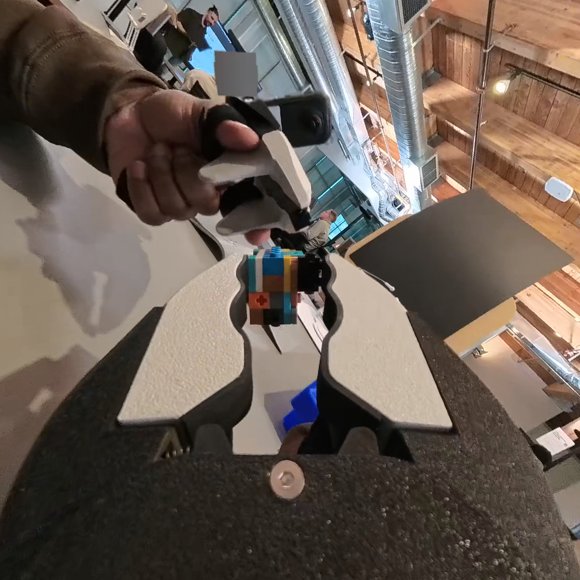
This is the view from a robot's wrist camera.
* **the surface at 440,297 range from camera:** 652 millimetres
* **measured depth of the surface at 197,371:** 74 millimetres
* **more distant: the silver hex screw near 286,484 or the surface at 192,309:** the surface at 192,309
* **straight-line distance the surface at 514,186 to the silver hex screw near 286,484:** 5414 millimetres
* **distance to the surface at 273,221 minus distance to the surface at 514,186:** -3943 millimetres
